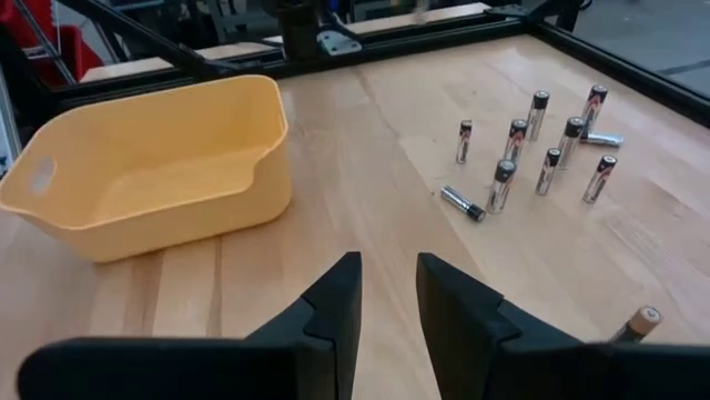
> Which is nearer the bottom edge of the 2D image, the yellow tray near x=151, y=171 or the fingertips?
the fingertips
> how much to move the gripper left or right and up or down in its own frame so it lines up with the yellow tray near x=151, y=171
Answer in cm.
left 22.7 centimetres / down 4.8 centimetres
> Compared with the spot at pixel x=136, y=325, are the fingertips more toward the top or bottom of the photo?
top
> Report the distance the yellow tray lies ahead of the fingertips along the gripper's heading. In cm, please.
26.7 centimetres
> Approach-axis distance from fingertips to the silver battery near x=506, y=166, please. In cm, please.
16.5 centimetres
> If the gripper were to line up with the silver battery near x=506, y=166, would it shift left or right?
right
